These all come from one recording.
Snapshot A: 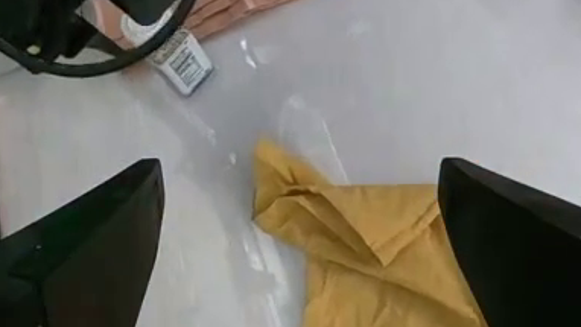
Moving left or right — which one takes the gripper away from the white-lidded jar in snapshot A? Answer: Right
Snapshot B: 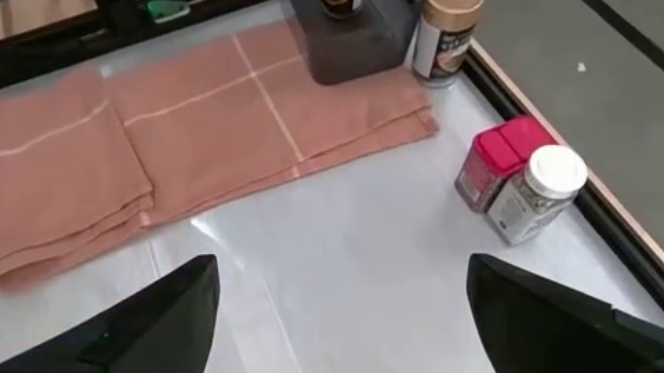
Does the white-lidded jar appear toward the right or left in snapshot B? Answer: Right
